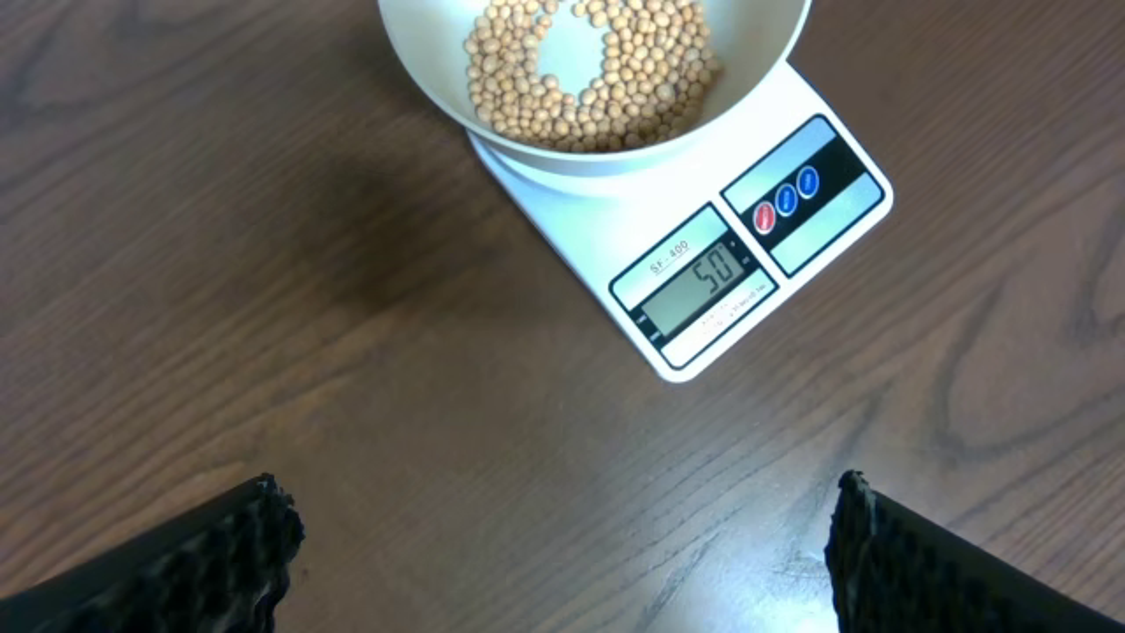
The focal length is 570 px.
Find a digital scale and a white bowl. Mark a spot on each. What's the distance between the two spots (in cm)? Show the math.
Digital scale: at (693, 238), depth ≈ 28.6 cm
White bowl: at (763, 37), depth ≈ 23.4 cm
Difference in the image plane ≈ 7.8 cm
Depth difference = 28.6 - 23.4 = 5.2 cm
Distance = √(difference in the image plane² + depth difference²) = √(7.8² + 5.2²) = 9.4 cm
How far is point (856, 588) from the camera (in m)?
0.09
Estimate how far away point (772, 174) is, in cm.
28.9
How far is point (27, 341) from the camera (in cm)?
30.9
